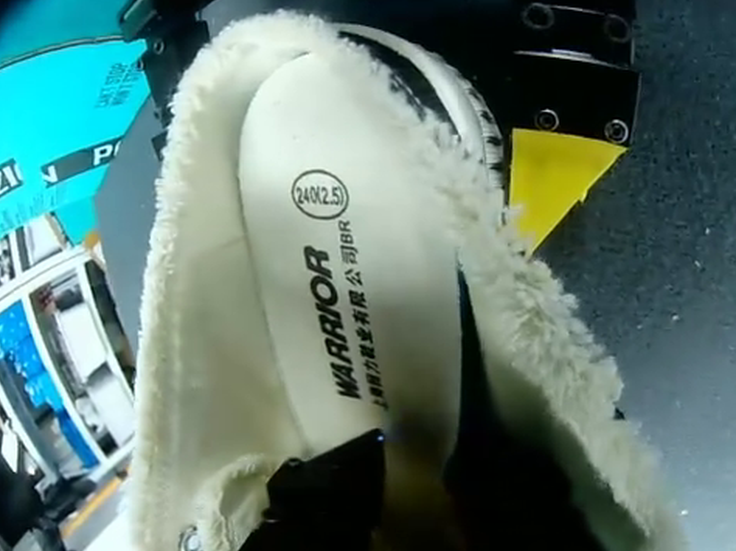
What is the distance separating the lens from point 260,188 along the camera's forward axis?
0.082 m

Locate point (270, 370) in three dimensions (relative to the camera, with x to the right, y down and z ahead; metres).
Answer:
(-0.031, 0.029, 0.098)

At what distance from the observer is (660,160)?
0.050 m

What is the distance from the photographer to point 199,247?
8.0 cm

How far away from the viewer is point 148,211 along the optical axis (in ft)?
0.564

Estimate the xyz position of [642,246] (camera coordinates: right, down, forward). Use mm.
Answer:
(64, -10, 58)

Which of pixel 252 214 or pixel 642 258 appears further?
pixel 252 214

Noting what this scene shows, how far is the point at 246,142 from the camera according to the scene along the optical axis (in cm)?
7.9

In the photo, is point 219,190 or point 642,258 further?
point 219,190

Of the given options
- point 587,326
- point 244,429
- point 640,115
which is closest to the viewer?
point 640,115

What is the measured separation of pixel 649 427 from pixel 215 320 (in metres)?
0.136

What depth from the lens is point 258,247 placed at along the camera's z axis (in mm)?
89

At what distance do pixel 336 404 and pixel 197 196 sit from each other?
0.072 metres

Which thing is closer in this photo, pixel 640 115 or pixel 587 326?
pixel 640 115

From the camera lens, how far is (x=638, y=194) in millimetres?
56

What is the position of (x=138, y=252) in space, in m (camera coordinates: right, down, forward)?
(-0.168, -0.023, 0.196)

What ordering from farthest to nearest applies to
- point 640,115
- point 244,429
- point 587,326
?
point 244,429
point 587,326
point 640,115

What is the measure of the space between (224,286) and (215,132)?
0.042 m

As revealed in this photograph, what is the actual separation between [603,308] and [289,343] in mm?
89

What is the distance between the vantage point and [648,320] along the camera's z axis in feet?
0.200

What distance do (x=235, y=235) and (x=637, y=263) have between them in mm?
105

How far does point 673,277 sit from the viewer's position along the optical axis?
55mm
